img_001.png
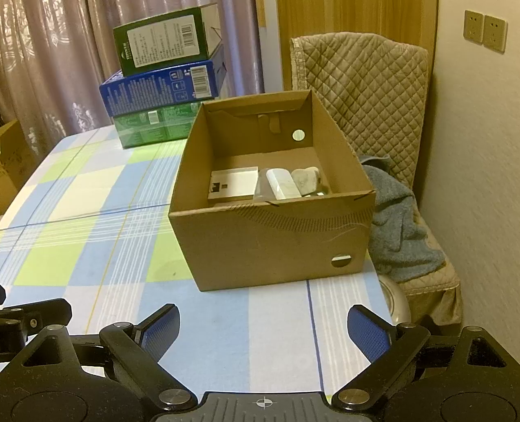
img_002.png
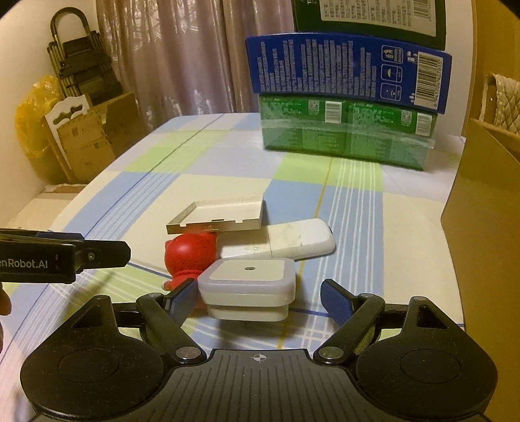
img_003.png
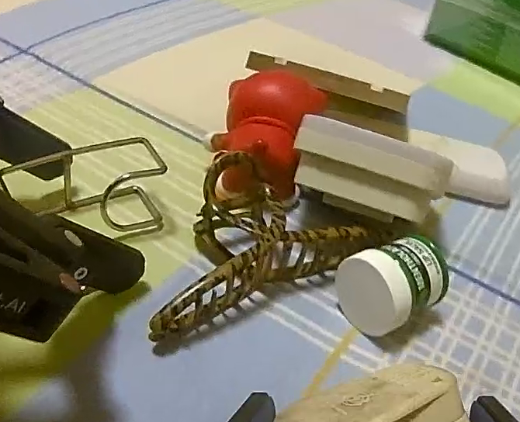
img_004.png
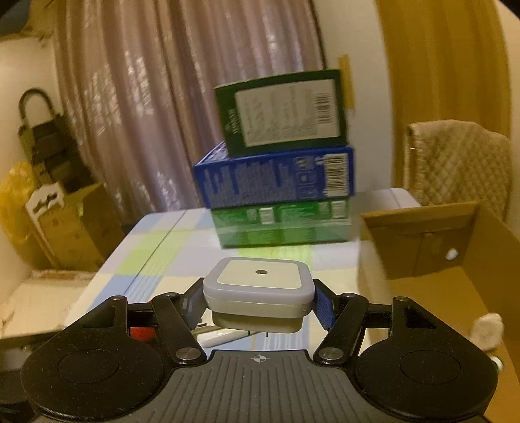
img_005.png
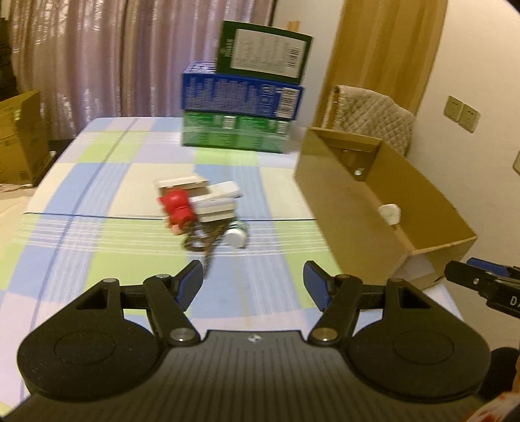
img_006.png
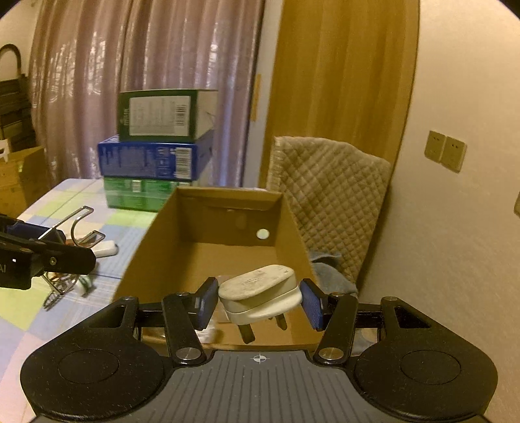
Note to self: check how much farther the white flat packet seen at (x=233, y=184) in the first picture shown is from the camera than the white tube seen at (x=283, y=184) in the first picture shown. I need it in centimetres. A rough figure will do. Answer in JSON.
{"value_cm": 8}
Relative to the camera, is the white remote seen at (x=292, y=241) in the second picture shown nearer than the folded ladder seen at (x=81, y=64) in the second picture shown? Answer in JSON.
{"value": true}
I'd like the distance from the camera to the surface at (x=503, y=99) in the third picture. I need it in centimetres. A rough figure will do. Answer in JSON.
{"value_cm": 40}
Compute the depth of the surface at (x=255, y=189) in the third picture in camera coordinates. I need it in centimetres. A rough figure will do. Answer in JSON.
{"value_cm": 25}
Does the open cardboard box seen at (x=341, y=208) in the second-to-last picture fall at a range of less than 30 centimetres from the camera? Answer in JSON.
{"value": false}
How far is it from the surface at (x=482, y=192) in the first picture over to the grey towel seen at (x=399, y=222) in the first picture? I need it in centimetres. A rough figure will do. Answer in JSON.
{"value_cm": 27}
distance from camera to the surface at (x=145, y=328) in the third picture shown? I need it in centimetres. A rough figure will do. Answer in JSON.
{"value_cm": 20}
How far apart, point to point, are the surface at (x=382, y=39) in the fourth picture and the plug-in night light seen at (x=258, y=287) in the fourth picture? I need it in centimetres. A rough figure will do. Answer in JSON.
{"value_cm": 64}
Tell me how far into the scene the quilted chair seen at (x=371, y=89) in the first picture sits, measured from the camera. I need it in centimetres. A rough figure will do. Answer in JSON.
{"value_cm": 79}
